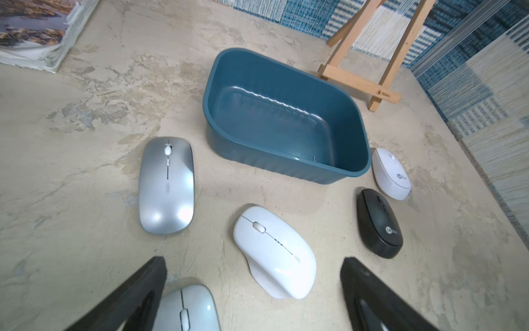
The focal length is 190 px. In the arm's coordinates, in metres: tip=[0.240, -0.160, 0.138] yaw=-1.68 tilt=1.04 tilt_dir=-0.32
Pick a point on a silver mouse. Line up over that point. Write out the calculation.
Silver mouse: pixel (166, 186)
Going straight down, the gripper lands at: (217, 272)
Error right in the image ≈ -0.064 m
Error up in the image ≈ 0.071 m
Image right, in the arm's axes = (cos(yaw), sin(yaw)) = (cos(-1.68), sin(-1.68)) = (-0.109, -0.994)
Image up, in the arm's axes = (-sin(yaw), cos(yaw)) = (0.994, -0.109)
Move = error right × image right + error up × image up = -0.064 × (-0.109, -0.994) + 0.071 × (0.994, -0.109) = (0.078, 0.056) m
Target = tip + move = (0.240, -0.160) + (0.078, 0.056) = (0.318, -0.104) m
Distance to move = √(0.078² + 0.056²) = 0.096 m
Lined up already (within 0.02 m)? 0.096 ≥ 0.02, so no
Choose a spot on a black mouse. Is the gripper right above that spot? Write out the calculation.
Black mouse: pixel (381, 235)
Going straight down, the gripper lands at: (217, 272)
Error right in the image ≈ 0.219 m
Error up in the image ≈ 0.043 m
Image right, in the arm's axes = (cos(yaw), sin(yaw)) = (cos(-1.68), sin(-1.68)) = (-0.109, -0.994)
Image up, in the arm's axes = (-sin(yaw), cos(yaw)) = (0.994, -0.109)
Move = error right × image right + error up × image up = 0.219 × (-0.109, -0.994) + 0.043 × (0.994, -0.109) = (0.019, -0.222) m
Target = tip + move = (0.240, -0.160) + (0.019, -0.222) = (0.259, -0.382) m
Distance to move = √(0.019² + (-0.222)²) = 0.223 m
Lined up (within 0.02 m)? 0.223 ≥ 0.02, so no
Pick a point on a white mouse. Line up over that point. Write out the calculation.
White mouse: pixel (278, 253)
Going straight down, the gripper lands at: (217, 272)
Error right in the image ≈ 0.059 m
Error up in the image ≈ 0.016 m
Image right, in the arm's axes = (cos(yaw), sin(yaw)) = (cos(-1.68), sin(-1.68)) = (-0.109, -0.994)
Image up, in the arm's axes = (-sin(yaw), cos(yaw)) = (0.994, -0.109)
Move = error right × image right + error up × image up = 0.059 × (-0.109, -0.994) + 0.016 × (0.994, -0.109) = (0.009, -0.060) m
Target = tip + move = (0.240, -0.160) + (0.009, -0.060) = (0.249, -0.220) m
Distance to move = √(0.009² + (-0.060)²) = 0.061 m
Lined up already (within 0.02 m)? 0.061 ≥ 0.02, so no
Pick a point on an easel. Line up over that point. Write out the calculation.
Easel: pixel (348, 33)
Going straight down, the gripper lands at: (217, 272)
Error right in the image ≈ 0.187 m
Error up in the image ≈ 0.359 m
Image right, in the arm's axes = (cos(yaw), sin(yaw)) = (cos(-1.68), sin(-1.68)) = (-0.109, -0.994)
Image up, in the arm's axes = (-sin(yaw), cos(yaw)) = (0.994, -0.109)
Move = error right × image right + error up × image up = 0.187 × (-0.109, -0.994) + 0.359 × (0.994, -0.109) = (0.336, -0.225) m
Target = tip + move = (0.240, -0.160) + (0.336, -0.225) = (0.576, -0.385) m
Distance to move = √(0.336² + (-0.225)²) = 0.404 m
Lined up already (within 0.02 m)? 0.404 ≥ 0.02, so no
